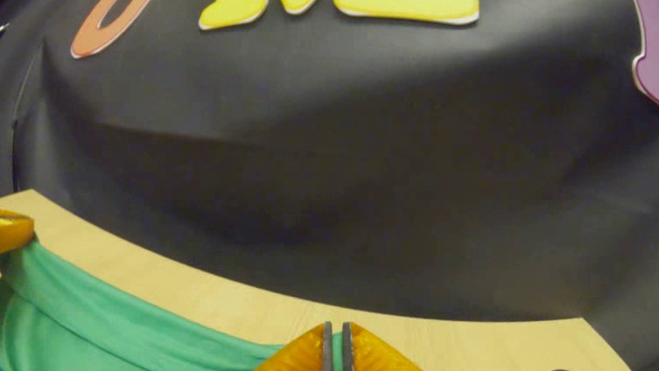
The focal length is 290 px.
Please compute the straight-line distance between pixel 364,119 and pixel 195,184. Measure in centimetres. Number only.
21
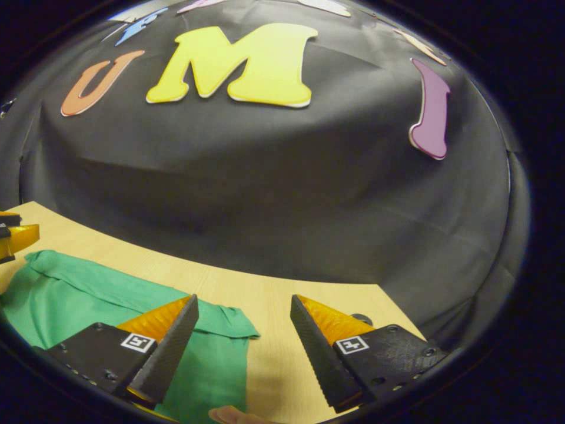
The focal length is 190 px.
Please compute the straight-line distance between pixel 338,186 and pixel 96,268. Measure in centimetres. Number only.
45
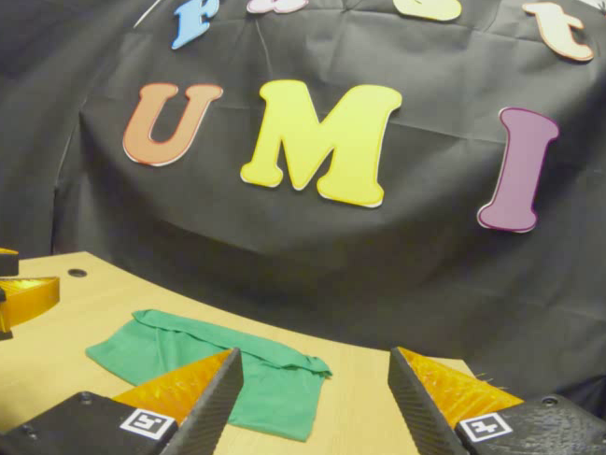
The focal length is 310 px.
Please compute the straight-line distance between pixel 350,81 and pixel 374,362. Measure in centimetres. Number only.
72
